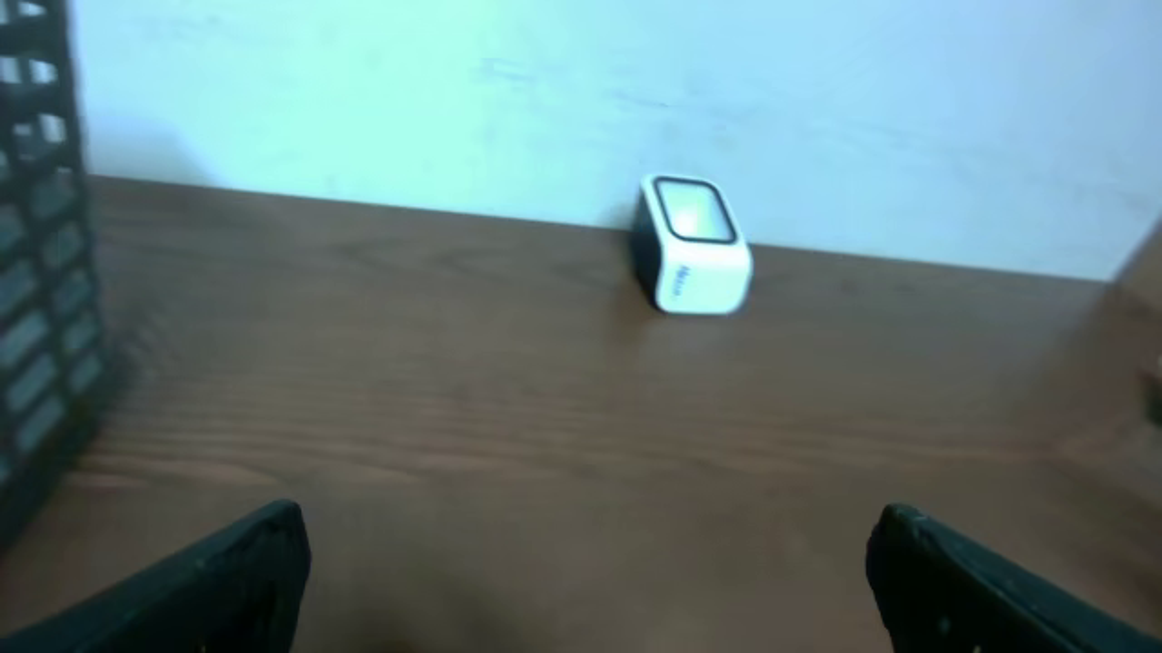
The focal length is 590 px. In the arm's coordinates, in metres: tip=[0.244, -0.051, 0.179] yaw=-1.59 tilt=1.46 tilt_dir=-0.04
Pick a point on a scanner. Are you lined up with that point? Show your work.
Scanner: pixel (692, 245)
Going straight down, the gripper lands: below the image
Offset right in the image ≈ 0.119 m
Offset up in the image ≈ 0.411 m
Image right, in the arm's axes = (cos(yaw), sin(yaw)) = (cos(-1.59), sin(-1.59)) = (-0.019, -1.000)
Image up, in the arm's axes = (-sin(yaw), cos(yaw)) = (1.000, -0.019)
Move = offset right · image right + offset up · image up = 0.119 · (-0.019, -1.000) + 0.411 · (1.000, -0.019) = (0.409, -0.127) m
New position = tip + move = (0.244, -0.051) + (0.409, -0.127) = (0.653, -0.178) m
Length of the move = √(0.409² + (-0.127)²) = 0.428 m
Lined up (within 0.02 m)? 0.428 ≥ 0.02, so no
